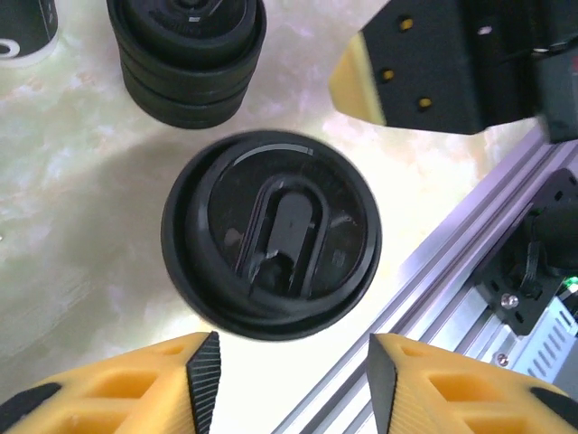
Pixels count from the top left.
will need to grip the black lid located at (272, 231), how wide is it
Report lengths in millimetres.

about 89 millimetres

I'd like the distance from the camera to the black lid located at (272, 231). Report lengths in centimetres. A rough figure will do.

about 14 centimetres

